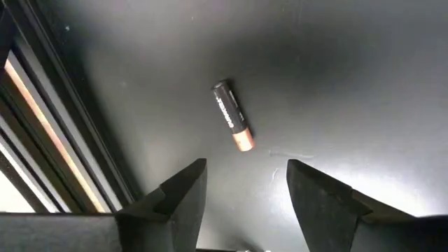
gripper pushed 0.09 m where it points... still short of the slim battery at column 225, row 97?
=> no
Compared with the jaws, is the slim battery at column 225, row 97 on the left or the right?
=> left
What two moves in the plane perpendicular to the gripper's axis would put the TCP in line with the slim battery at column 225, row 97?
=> 0.011 m left, 0.026 m up
